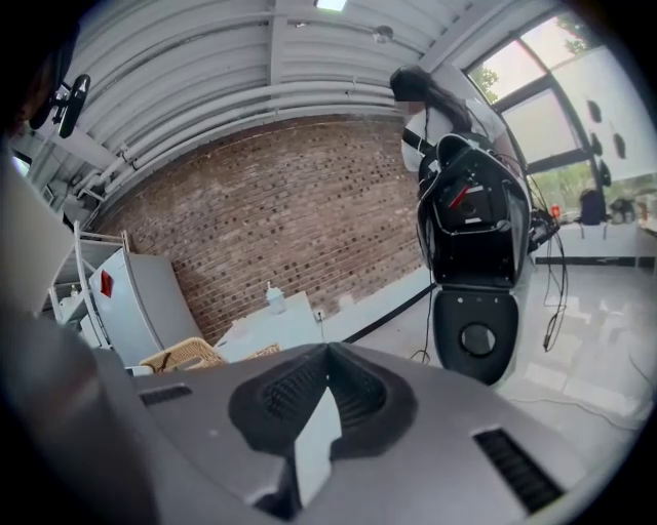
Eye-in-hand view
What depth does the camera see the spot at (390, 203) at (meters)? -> 1.65
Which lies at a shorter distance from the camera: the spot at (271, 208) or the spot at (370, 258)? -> spot at (271, 208)
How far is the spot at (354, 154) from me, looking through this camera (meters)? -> 1.53
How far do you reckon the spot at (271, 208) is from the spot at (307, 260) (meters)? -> 0.59
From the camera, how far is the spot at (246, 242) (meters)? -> 1.27
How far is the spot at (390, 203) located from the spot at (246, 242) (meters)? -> 1.57
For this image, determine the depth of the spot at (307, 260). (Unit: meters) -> 1.42
